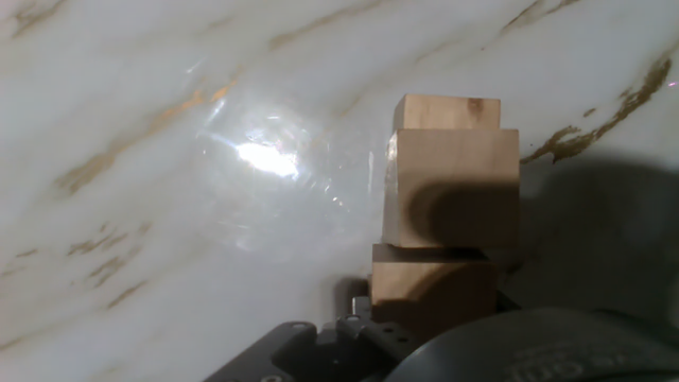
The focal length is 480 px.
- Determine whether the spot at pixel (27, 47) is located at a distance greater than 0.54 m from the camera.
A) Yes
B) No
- B
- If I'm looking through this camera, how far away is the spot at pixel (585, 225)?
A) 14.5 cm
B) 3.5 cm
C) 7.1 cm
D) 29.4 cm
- D
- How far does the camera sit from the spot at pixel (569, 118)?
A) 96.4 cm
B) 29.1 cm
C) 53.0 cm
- B
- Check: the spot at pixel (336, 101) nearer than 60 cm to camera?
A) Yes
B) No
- A
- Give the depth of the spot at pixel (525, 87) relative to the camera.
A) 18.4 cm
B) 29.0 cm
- B
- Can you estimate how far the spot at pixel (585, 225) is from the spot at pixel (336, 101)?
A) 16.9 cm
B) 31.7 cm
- A
